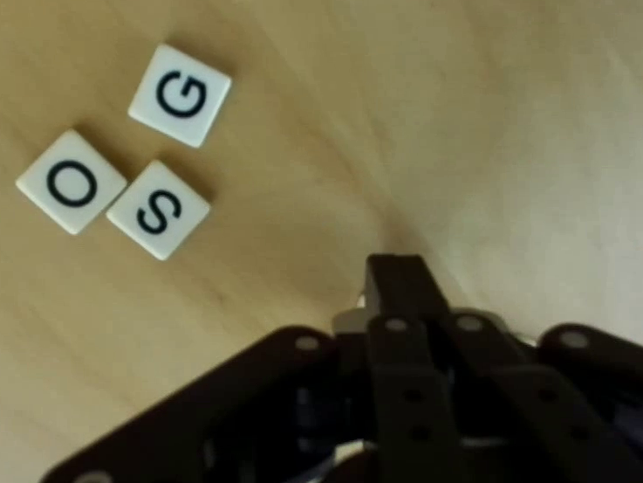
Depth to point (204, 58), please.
151 mm

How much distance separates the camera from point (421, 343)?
123 mm

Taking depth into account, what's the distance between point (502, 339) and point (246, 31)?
90 mm

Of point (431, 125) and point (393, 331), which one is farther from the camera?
point (431, 125)

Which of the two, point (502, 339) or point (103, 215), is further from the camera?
point (103, 215)

